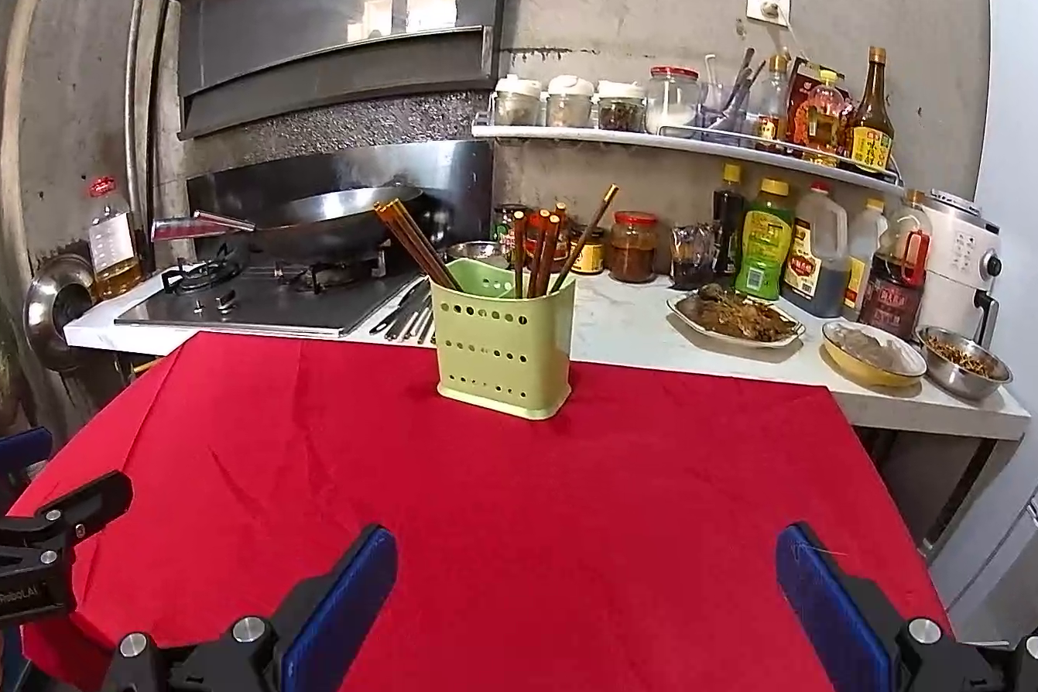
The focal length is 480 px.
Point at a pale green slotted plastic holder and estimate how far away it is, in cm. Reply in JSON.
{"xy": [502, 353], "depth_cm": 46.9}
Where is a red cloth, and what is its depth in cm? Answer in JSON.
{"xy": [588, 657], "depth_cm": 27.4}
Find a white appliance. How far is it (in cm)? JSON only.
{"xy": [963, 258], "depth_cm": 65.0}
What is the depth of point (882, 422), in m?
0.614
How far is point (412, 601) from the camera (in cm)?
29.7
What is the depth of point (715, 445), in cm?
47.4
